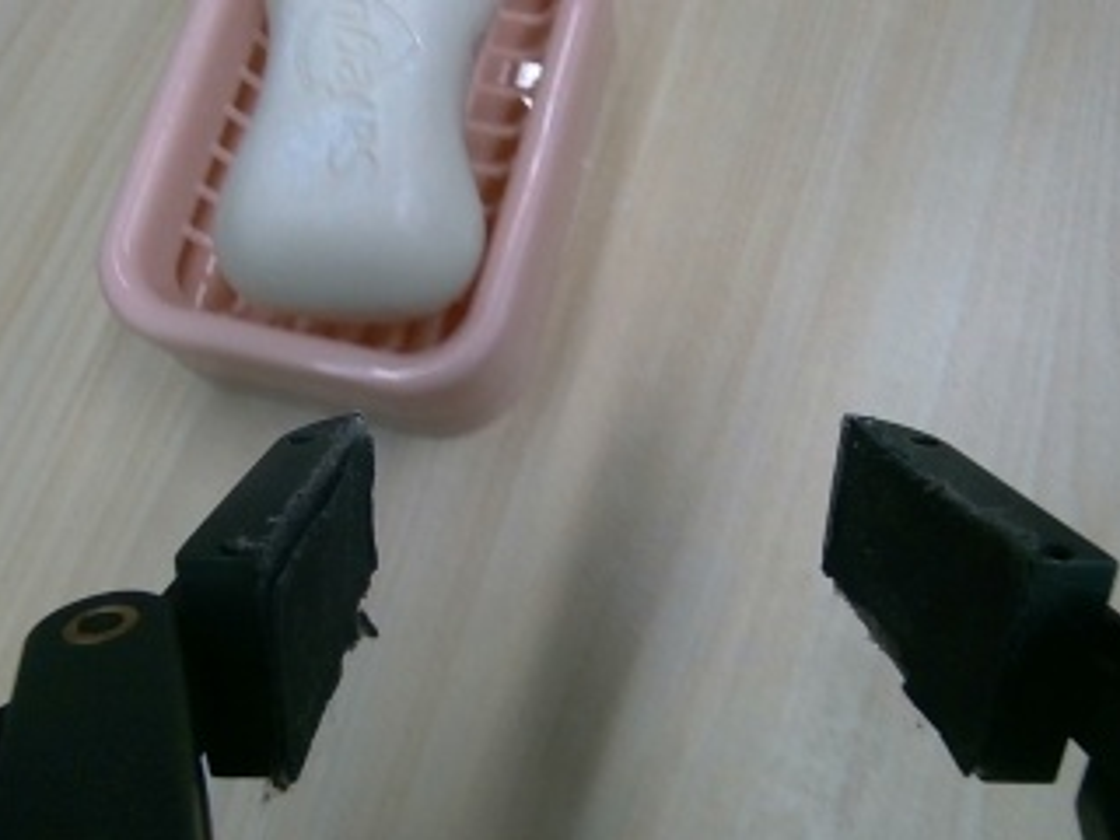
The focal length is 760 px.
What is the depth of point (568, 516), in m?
0.163
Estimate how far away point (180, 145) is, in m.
0.157
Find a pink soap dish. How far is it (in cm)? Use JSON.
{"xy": [428, 372], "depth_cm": 14.0}
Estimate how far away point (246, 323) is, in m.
0.144
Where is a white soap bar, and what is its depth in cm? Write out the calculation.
Pixel: (351, 215)
Endpoints: (239, 151), (467, 161)
Apparent size = sqrt((467 - 239)^2 + (161 - 151)^2) = 228 px
True size: about 4.1 cm
Distance from the camera = focal length * true size / apparent size = 760 * 4.1 / 228 = 13.7 cm
